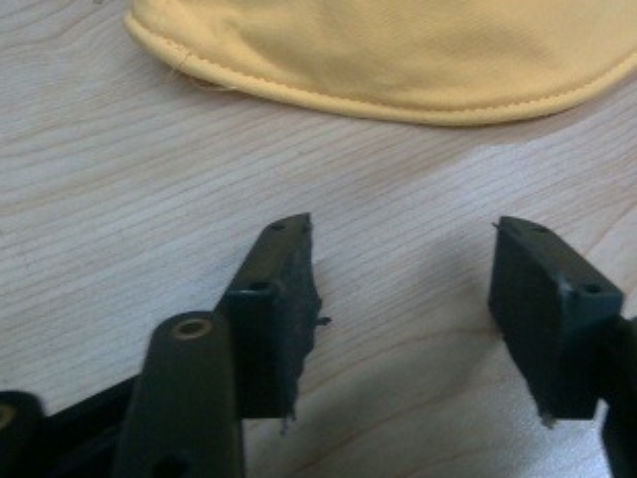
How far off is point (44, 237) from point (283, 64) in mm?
78

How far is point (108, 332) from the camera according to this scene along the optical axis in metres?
0.11

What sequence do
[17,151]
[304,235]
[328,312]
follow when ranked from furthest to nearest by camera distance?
[17,151] → [328,312] → [304,235]

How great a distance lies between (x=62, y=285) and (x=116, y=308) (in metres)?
0.02

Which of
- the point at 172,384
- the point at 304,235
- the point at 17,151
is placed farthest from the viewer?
the point at 17,151

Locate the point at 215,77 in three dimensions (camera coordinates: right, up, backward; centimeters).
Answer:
(-2.7, 4.4, -12.4)

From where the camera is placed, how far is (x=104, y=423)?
0.221 feet

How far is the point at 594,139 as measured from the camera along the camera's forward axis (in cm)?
12.2

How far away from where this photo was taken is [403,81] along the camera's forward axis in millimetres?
118

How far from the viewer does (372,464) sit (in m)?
0.10

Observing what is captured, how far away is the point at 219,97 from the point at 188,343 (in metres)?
0.09

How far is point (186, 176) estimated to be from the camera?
0.13m

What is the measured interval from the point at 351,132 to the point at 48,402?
0.328ft

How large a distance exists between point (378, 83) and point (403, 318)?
63 millimetres

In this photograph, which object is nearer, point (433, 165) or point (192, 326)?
point (192, 326)

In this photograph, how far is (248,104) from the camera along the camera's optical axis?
13.5 cm

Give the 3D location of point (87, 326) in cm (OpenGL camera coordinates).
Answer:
(-5.5, -2.1, -11.3)

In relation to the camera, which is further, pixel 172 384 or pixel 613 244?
pixel 613 244

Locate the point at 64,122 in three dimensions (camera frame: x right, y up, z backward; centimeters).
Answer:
(-7.3, 3.4, -13.7)

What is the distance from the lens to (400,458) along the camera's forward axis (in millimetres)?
96

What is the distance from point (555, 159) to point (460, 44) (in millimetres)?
42

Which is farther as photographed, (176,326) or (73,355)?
(73,355)

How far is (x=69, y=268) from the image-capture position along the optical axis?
0.392 ft
